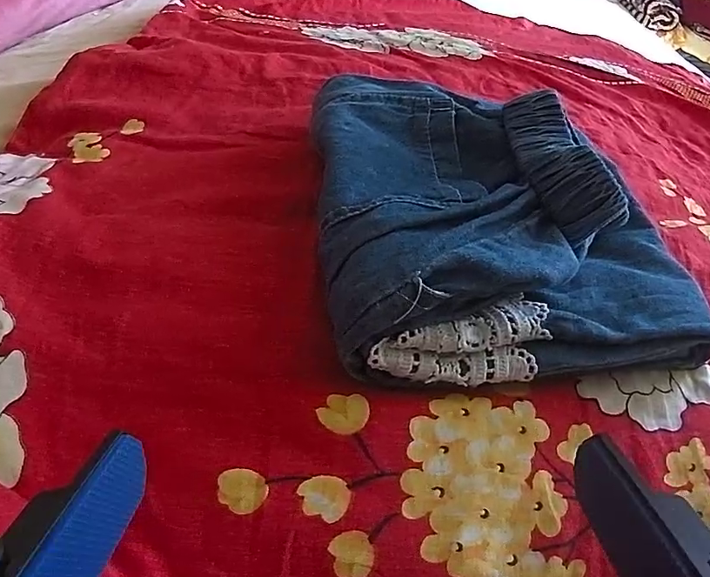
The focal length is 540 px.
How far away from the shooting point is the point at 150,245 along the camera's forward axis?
0.23 metres

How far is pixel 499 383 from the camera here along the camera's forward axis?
0.670 ft

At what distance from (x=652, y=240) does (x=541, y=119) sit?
88mm

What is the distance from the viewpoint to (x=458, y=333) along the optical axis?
189 millimetres

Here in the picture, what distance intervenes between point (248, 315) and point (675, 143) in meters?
0.45

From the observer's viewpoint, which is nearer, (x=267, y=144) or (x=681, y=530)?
(x=681, y=530)

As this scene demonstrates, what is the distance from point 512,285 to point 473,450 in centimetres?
6.0

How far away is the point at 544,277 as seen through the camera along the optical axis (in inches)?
7.18

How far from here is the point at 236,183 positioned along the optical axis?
0.28 m

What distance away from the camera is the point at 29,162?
284mm

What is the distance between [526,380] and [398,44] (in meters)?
0.42

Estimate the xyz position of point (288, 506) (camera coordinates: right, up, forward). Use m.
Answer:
(-0.022, -0.071, 0.163)

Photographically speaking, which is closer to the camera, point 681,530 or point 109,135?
point 681,530

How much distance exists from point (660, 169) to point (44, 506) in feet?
1.48

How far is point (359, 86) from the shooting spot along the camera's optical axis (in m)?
0.29

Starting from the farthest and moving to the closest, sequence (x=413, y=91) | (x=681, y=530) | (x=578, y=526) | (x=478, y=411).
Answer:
(x=413, y=91)
(x=478, y=411)
(x=578, y=526)
(x=681, y=530)

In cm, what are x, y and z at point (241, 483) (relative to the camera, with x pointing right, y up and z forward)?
(-3.8, -6.4, 16.6)

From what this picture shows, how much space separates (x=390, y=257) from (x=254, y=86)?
0.794 feet

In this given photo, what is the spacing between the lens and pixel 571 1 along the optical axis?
100.4cm

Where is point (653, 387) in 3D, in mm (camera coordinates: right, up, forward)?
(134, -44, 211)

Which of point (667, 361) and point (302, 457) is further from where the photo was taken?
point (667, 361)

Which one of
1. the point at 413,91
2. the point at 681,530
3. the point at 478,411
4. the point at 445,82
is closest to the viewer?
the point at 681,530

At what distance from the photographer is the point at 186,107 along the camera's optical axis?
34.2 cm
